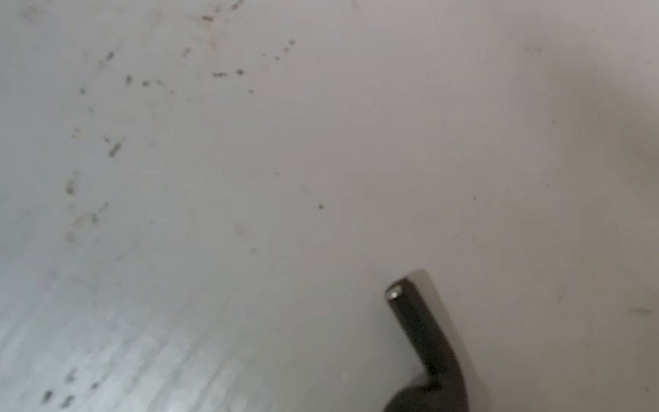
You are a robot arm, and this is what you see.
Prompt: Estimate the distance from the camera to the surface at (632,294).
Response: 9.6 cm.

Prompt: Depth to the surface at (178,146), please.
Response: 11.3 cm.

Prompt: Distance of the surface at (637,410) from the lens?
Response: 9.4 cm.

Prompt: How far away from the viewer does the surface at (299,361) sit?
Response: 10.6 cm.

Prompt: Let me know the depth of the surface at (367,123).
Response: 10.8 cm.

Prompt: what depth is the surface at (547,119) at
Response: 10.3 cm.

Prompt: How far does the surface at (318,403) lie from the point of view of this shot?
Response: 10.4 cm.

